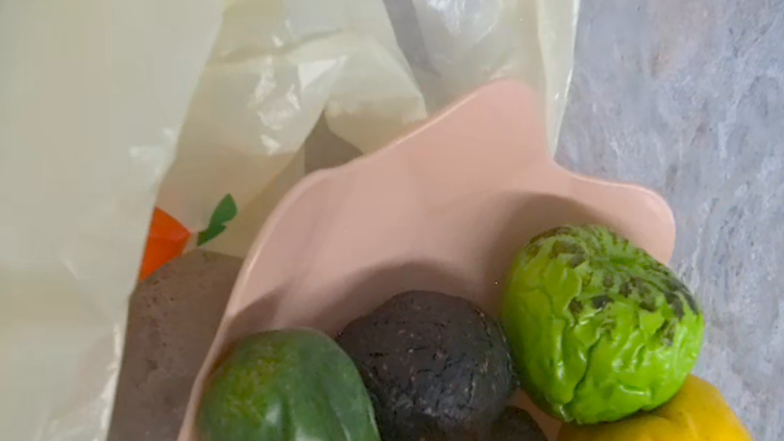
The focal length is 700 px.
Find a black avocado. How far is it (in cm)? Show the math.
Pixel: (428, 374)
Opposite edges: (400, 293), (464, 438)
Size in the image = √((464 - 400)² + (438 - 293)²) = 158 px
Physical size ≈ 4.7 cm
Distance = focal length × physical size / size in the image = 700 × 4.7 / 158 = 20.8 cm
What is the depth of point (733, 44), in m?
0.447
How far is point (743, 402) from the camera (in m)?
0.449
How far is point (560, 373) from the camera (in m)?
0.242
